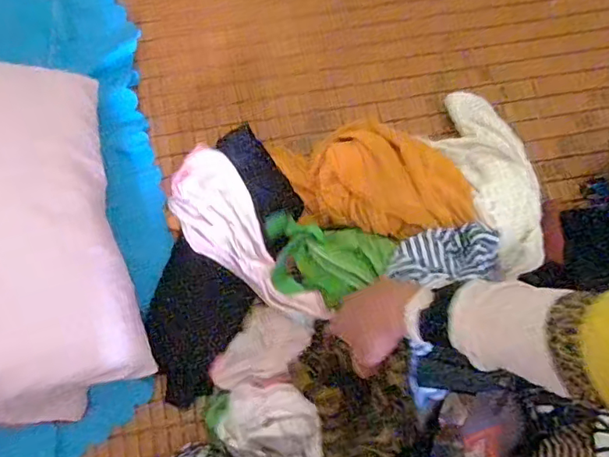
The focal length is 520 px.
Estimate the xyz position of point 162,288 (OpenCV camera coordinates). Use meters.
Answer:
(-0.199, 0.083, 0.712)

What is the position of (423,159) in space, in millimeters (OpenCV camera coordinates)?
(149, -87, 661)

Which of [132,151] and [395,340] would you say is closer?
[395,340]

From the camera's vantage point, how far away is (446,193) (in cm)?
65.2

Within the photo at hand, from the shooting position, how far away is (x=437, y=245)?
2.068 feet

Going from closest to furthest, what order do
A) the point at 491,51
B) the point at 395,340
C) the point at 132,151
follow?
the point at 395,340
the point at 132,151
the point at 491,51

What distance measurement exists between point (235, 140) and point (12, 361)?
1.263ft

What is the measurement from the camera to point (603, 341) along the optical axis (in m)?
0.347

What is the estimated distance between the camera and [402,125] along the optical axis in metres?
0.831

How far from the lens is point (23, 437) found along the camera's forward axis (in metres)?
0.646

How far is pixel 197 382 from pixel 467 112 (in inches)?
22.04

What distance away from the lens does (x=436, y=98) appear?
0.838m

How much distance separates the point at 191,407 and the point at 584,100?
0.769 meters

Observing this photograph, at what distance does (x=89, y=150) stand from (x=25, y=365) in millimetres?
269

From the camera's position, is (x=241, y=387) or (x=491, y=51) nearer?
(x=241, y=387)

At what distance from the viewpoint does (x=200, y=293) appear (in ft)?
2.338

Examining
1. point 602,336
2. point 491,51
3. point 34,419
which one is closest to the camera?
point 602,336

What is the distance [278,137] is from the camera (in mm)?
799

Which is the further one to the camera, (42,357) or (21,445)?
(21,445)

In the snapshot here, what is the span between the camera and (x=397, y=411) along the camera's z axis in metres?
0.528

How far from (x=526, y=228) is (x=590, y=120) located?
291mm

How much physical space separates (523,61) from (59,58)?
29.22 inches

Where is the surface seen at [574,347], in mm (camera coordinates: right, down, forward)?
(187, 83, 368)
